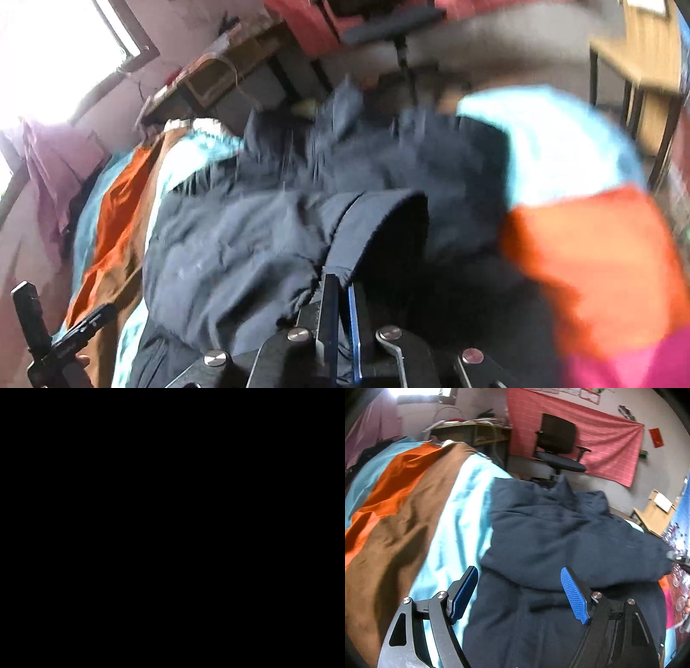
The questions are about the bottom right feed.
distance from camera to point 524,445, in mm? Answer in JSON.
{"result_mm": 1394}
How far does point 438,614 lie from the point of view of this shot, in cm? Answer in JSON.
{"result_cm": 5.2}
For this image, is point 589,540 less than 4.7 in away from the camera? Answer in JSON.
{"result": false}
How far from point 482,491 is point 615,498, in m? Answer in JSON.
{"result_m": 2.138}
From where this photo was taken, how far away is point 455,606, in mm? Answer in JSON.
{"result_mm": 63}
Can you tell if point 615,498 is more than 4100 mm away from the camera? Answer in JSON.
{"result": false}
